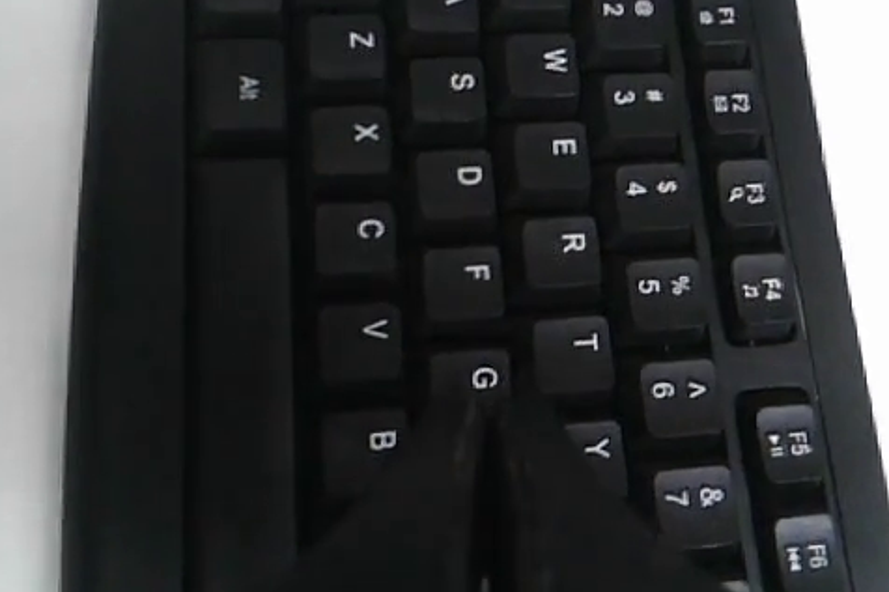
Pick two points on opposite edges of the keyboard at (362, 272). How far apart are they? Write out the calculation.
Real span ≈ 14.4 cm
Edges: (77, 276), (841, 266)
Apparent span = √((841 - 77)² + (276 - 266)²) = 764 px
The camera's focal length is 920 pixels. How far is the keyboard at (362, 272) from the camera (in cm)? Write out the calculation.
Distance from the camera = focal length · real span / apparent span = 920 · 14.4 / 764 = 17.3 cm
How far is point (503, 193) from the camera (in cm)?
17.5
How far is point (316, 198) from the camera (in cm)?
17.0
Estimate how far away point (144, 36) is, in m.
0.176
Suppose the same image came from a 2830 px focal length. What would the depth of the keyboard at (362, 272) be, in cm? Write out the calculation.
Distance from the camera = focal length · real span / apparent span = 2830 · 14.4 / 764 = 53.3 cm
